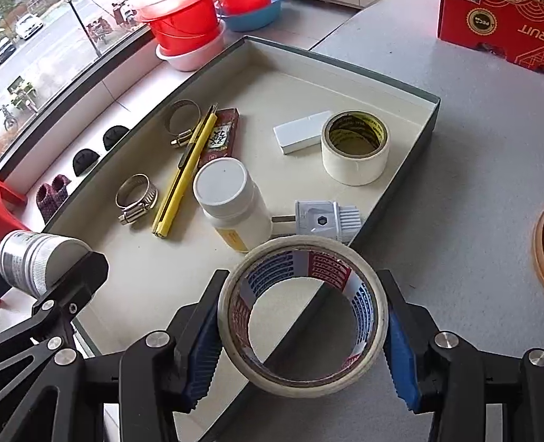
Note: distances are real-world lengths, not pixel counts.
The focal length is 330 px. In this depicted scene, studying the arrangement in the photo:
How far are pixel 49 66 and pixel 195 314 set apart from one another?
1.531 m

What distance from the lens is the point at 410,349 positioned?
0.239 ft

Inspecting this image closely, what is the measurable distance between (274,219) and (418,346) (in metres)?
0.146

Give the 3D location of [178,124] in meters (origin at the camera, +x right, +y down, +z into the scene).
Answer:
(-0.087, -0.087, 0.282)

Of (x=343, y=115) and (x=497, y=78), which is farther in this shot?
(x=497, y=78)

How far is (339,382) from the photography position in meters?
0.083

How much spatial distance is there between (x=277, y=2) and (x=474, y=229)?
1479 mm

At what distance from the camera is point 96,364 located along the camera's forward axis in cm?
7.4

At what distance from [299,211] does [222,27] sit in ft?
4.282

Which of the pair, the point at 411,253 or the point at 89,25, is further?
the point at 89,25

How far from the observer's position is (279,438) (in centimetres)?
16.3

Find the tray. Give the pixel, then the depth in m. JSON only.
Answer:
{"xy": [431, 121], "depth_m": 0.210}

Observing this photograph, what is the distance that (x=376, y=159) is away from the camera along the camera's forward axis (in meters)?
0.200

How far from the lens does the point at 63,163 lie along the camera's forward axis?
1195 mm

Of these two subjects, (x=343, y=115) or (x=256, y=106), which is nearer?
(x=343, y=115)

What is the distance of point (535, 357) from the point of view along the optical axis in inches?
2.28

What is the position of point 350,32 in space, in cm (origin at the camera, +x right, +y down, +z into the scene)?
(8.7, -21.8, 32.3)

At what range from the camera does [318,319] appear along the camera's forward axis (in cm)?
19.3
